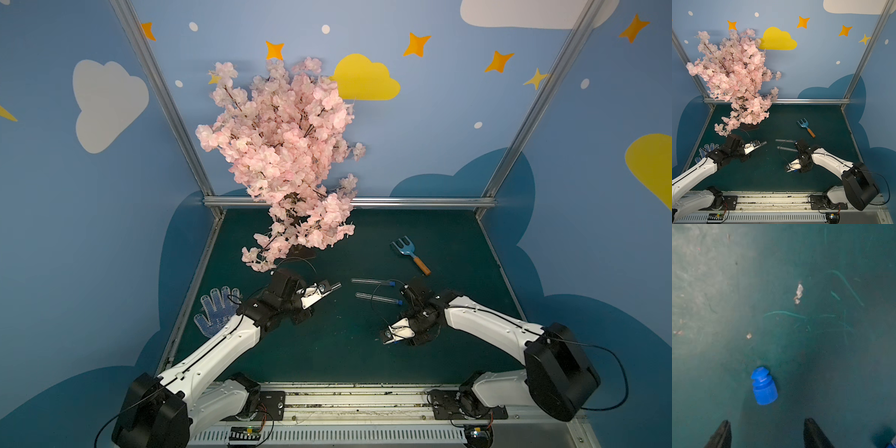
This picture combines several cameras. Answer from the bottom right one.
What left/right and up/down correction puts the loose blue stopper located at (764,387) dead ahead of the jaws?
Left 0.1 cm, up 1.3 cm.

Along the line the hand is pointing, how far ahead of the fingertips does the loose blue stopper located at (764,387) lie?
Roughly 2.1 cm.

